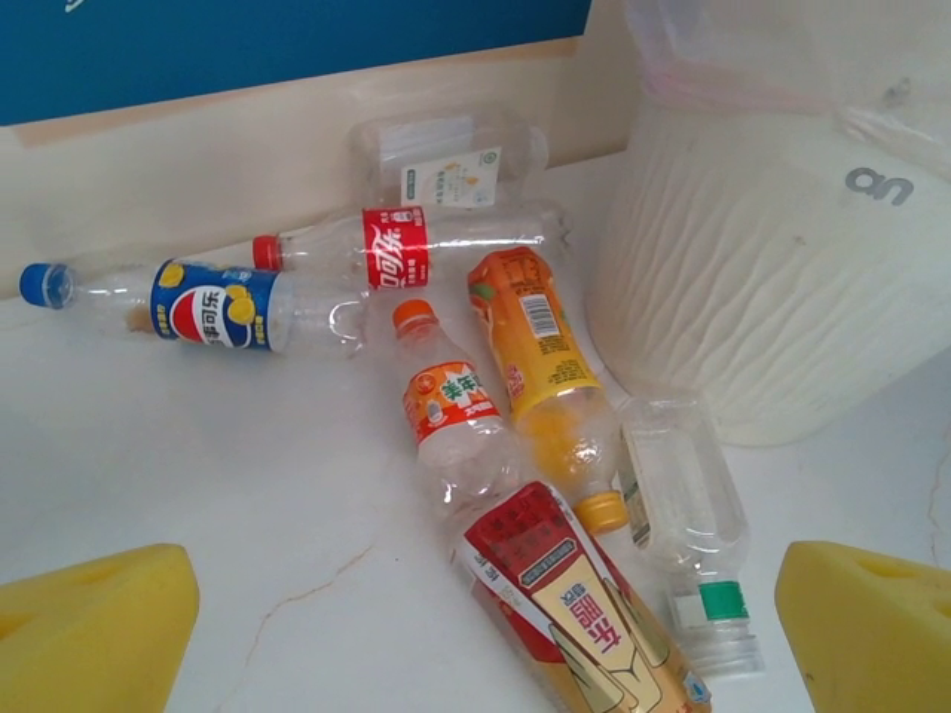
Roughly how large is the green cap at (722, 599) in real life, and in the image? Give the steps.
Actual size ≈ 1.9 cm
Edge pixels: (721, 581), (725, 619)
Size in pixels = √((725 − 721)² + (619 − 581)²) = 38 px
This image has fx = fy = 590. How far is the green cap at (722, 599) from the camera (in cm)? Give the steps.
Depth = focal length × actual size / size in pixels = 590 × 1.9 / 38 = 29.5 cm
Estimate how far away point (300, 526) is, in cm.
35.7
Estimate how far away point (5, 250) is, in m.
0.41
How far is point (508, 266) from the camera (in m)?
0.41
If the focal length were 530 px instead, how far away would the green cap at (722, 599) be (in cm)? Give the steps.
Depth = focal length × actual size / size in pixels = 530 × 1.9 / 38 = 26.5 cm
